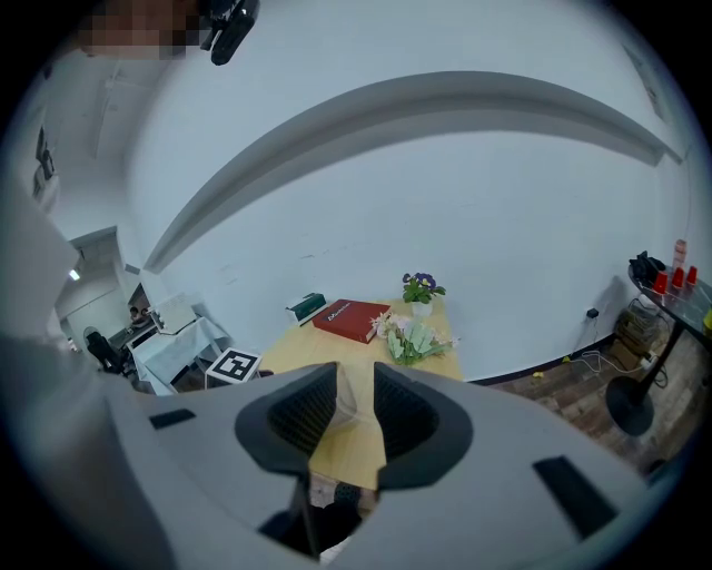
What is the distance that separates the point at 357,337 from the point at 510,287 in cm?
66.6

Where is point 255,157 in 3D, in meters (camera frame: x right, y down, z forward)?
(-0.421, -0.531, 0.555)

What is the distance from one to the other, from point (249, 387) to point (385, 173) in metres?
0.67

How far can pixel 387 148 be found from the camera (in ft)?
1.66

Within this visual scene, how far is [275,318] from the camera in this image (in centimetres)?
94.2

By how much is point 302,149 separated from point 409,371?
0.80 meters

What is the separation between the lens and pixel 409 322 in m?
0.39

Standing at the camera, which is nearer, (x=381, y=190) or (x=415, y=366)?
(x=415, y=366)

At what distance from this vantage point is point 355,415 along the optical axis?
0.28m

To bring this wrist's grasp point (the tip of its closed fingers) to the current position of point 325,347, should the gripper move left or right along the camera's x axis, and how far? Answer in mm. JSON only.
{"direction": "left", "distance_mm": 84}

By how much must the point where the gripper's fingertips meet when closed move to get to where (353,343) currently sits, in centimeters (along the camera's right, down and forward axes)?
(0.3, 13.0, 38.2)

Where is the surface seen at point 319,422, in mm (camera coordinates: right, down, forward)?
(-21, 85, 83)

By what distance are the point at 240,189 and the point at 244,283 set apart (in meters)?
0.53

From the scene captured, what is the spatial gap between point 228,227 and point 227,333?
2.979 feet

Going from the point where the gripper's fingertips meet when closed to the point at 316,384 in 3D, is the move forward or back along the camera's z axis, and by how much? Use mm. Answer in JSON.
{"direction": "back", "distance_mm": 22}

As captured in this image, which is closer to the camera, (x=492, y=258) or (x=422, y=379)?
(x=422, y=379)

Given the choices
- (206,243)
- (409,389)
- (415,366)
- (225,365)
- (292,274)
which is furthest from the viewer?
(206,243)

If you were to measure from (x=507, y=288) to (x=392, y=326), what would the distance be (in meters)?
0.57

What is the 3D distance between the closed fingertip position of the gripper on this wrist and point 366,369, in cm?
32.6

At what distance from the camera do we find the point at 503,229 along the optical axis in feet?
1.63

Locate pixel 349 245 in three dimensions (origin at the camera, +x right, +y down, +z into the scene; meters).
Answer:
(-0.019, -0.151, 0.675)

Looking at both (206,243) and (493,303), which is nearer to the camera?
(493,303)

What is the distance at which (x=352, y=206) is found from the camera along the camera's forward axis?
2.024 ft

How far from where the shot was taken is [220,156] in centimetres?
49.3

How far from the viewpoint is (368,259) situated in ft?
2.22

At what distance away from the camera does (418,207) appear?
558mm

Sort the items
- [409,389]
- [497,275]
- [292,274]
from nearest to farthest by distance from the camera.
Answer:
[409,389]
[497,275]
[292,274]
